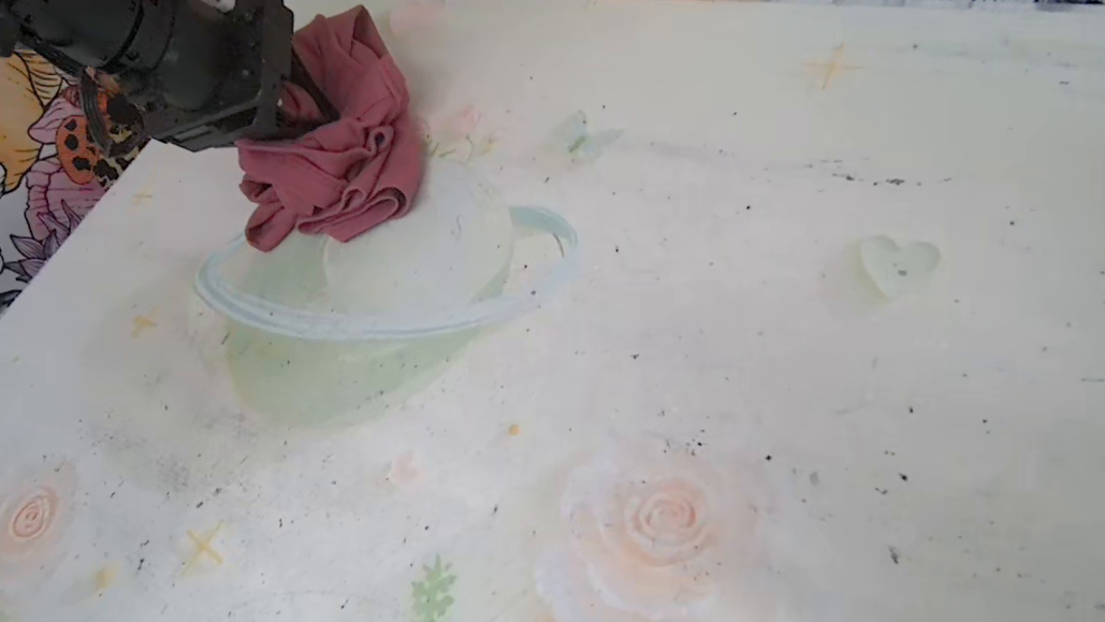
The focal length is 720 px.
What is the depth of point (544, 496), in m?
0.336
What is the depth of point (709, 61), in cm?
44.8
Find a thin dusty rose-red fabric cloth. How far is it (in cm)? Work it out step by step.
Pixel: (338, 179)
Endpoints: (314, 21), (341, 240)
Apparent span = √((341 − 314)² + (240 − 21)²) = 221 px
True span ≈ 13.8 cm
Distance = focal length × true span ÷ apparent span = 720 × 13.8 ÷ 221 = 45.0 cm
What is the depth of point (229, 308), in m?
0.476
